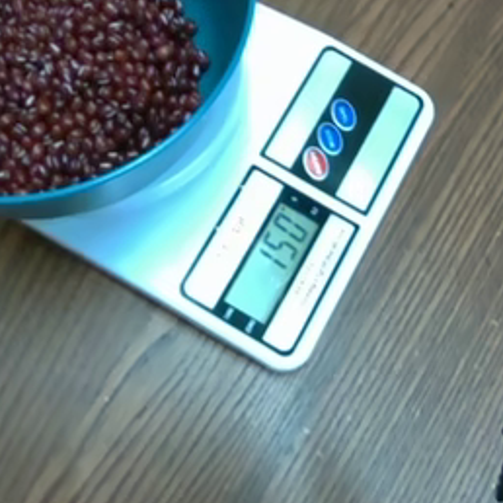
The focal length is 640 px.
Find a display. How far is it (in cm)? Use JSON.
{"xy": [275, 256], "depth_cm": 27.7}
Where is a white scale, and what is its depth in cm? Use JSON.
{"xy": [236, 240], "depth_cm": 27.7}
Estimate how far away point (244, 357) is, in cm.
28.1
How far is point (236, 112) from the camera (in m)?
0.289
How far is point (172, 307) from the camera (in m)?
0.269
